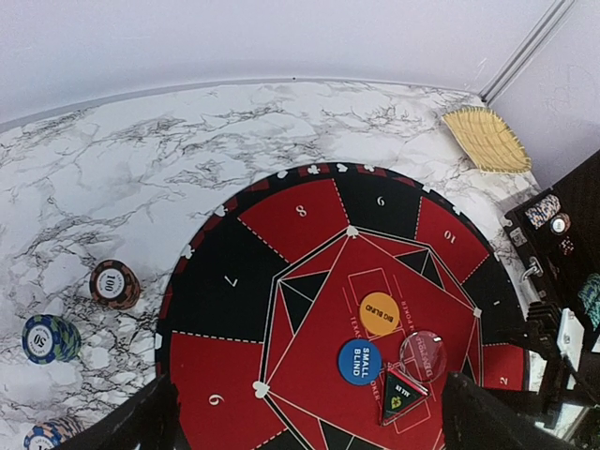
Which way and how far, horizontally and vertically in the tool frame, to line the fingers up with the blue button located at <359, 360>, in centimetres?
It's 5.3 centimetres right and 15.9 centimetres down.
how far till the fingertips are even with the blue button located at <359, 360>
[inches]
6.2 inches more.
